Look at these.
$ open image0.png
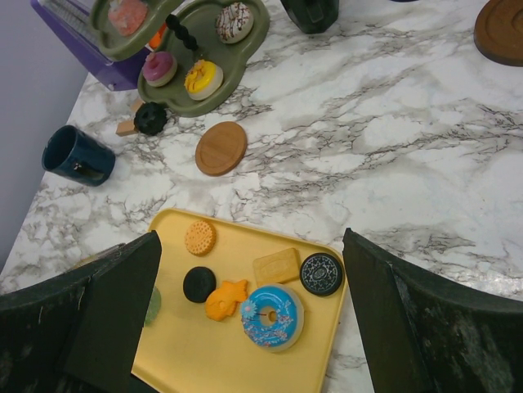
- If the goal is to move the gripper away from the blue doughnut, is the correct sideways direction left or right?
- left
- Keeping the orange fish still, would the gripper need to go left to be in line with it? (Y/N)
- Y
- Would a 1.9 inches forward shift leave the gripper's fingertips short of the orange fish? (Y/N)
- Y
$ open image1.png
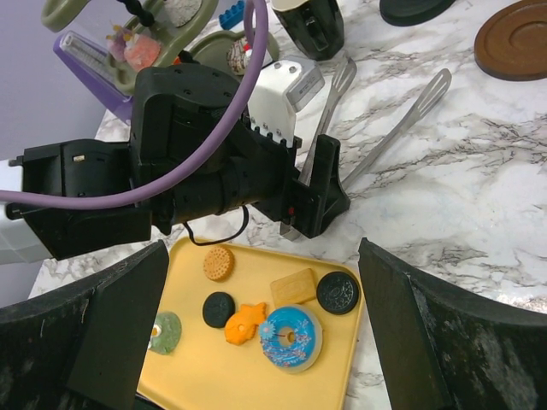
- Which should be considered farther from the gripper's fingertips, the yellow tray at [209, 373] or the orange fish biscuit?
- the yellow tray
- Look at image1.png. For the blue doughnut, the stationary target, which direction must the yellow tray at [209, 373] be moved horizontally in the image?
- right
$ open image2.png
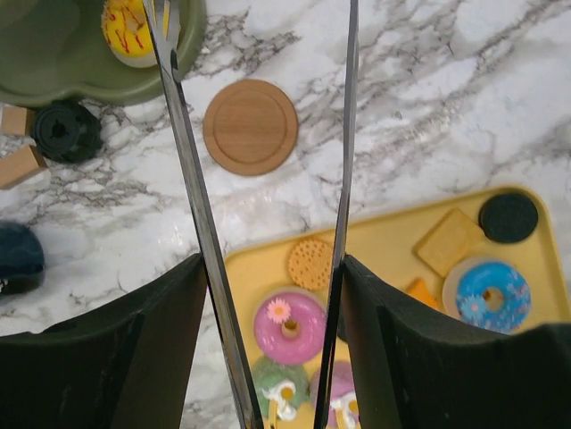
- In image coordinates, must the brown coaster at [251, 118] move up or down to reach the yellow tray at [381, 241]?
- down
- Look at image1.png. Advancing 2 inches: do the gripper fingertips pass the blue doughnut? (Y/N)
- Y
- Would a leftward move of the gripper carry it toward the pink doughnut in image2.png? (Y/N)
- N
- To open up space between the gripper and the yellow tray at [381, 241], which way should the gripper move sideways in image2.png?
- left
